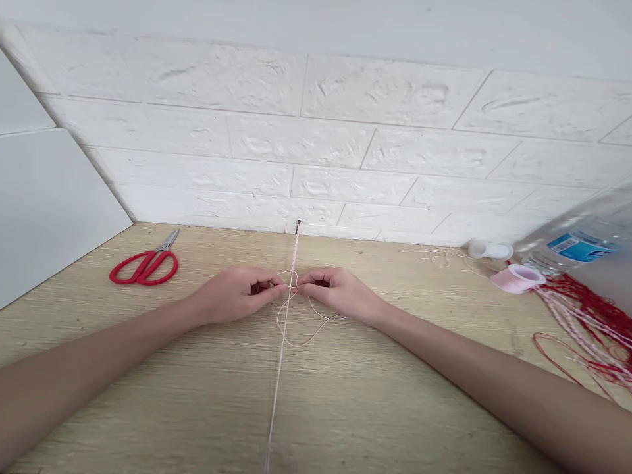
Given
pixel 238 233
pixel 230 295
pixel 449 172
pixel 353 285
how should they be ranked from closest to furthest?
pixel 230 295 < pixel 353 285 < pixel 449 172 < pixel 238 233

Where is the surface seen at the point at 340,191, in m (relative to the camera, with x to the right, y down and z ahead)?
(0.039, -0.105, 0.365)

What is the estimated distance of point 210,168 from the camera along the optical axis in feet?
1.038

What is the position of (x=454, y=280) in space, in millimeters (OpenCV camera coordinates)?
(249, 104, 411)

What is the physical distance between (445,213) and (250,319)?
41.8 cm

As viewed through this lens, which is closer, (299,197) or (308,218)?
(299,197)

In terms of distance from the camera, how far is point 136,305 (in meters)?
0.262

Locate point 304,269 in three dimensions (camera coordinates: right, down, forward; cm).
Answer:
(-2.3, 7.5, 36.1)

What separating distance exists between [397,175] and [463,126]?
0.332 feet

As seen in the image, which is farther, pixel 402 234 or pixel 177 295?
pixel 402 234

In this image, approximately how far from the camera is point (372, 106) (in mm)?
263

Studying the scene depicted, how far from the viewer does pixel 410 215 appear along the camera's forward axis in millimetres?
421

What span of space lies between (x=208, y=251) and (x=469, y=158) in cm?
46.5

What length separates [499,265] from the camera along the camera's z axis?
0.472 metres

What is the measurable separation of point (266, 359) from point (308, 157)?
0.360 metres

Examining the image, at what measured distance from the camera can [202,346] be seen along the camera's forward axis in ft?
0.775

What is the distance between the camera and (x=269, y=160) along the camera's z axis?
0.311m

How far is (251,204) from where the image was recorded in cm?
38.1

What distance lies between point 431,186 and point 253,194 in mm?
304

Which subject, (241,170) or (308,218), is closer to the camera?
(241,170)

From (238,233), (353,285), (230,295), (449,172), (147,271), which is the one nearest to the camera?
(230,295)

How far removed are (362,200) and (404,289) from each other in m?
0.216

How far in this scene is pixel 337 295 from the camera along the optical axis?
25.6 cm
